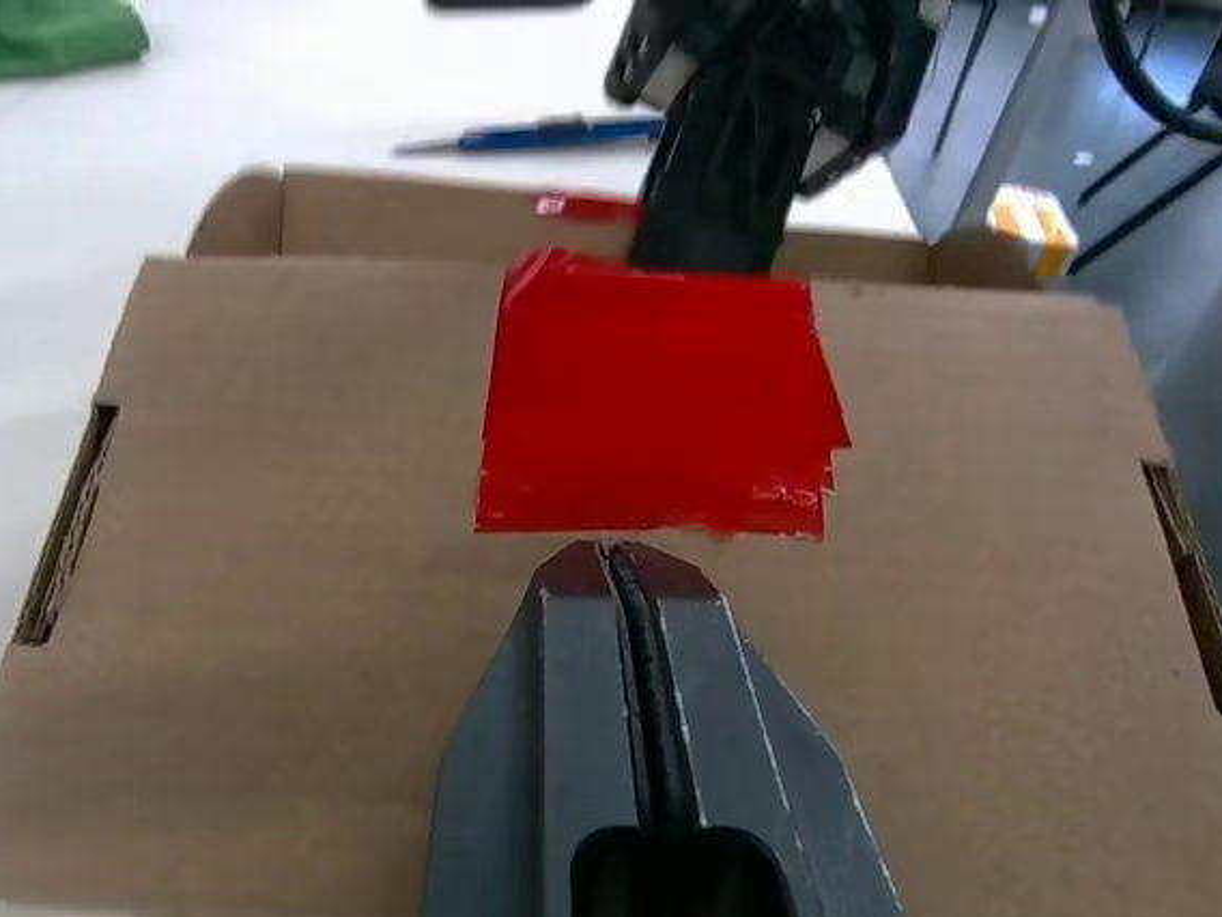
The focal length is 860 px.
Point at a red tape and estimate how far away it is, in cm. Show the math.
Position in the image: (661, 401)
Opposite edges: (488, 390), (837, 394)
Size in pixels = √((837 − 488)² + (394 − 390)²) = 349 px
True size ≈ 5.2 cm
Depth = focal length × true size ÷ size in pixels = 860 × 5.2 ÷ 349 = 12.8 cm
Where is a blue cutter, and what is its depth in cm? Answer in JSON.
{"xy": [528, 134], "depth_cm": 36.9}
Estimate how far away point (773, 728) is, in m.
0.065
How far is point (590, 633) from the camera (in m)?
0.070
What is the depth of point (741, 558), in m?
0.111
